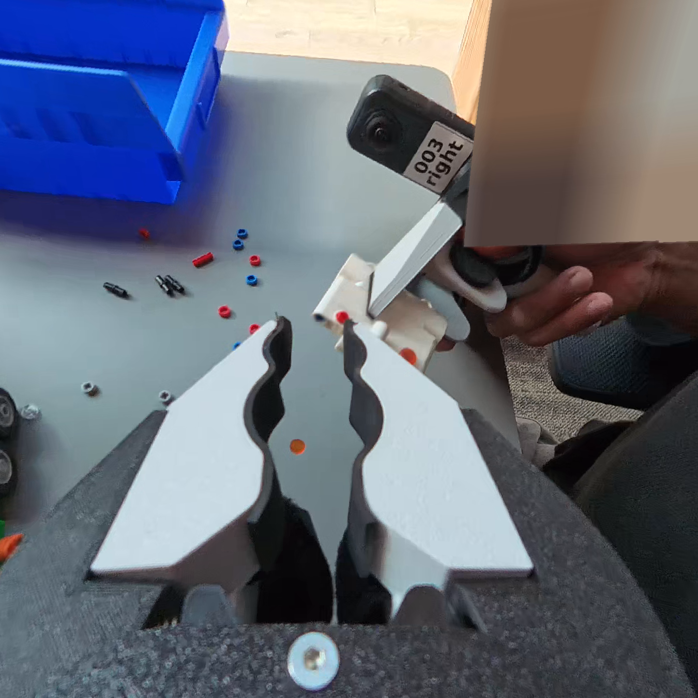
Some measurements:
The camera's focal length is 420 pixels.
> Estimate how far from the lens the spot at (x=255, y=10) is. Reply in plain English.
I'd estimate 197.9 cm.
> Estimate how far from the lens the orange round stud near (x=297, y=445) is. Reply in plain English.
I'd estimate 24.1 cm.
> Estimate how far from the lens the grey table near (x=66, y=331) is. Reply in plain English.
I'd estimate 26.0 cm.
